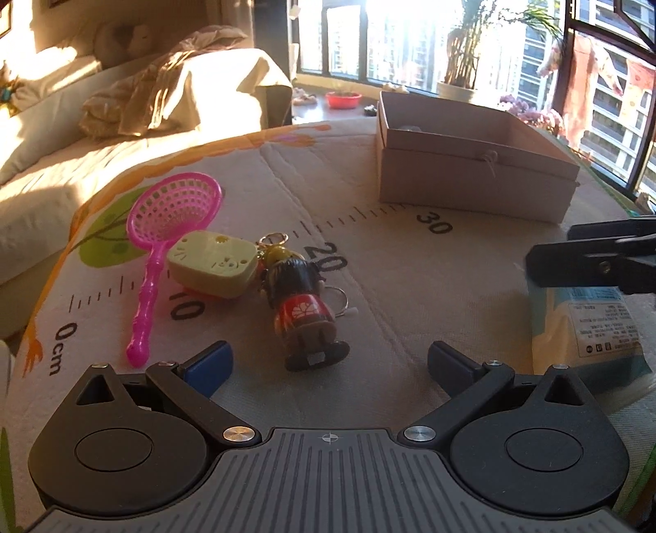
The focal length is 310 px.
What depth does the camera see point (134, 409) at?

The camera is 60mm from point (134, 409).

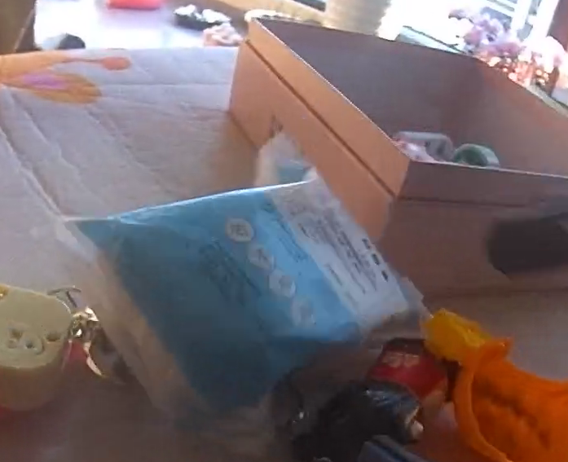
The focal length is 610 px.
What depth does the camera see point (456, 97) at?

The camera is 461mm from point (456, 97).

